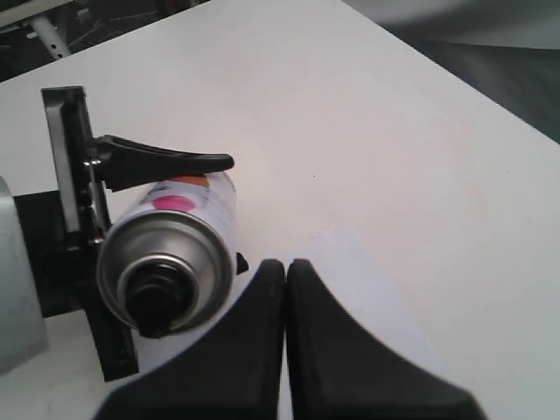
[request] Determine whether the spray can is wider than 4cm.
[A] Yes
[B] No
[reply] A
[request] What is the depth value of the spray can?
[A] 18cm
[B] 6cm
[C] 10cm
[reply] A
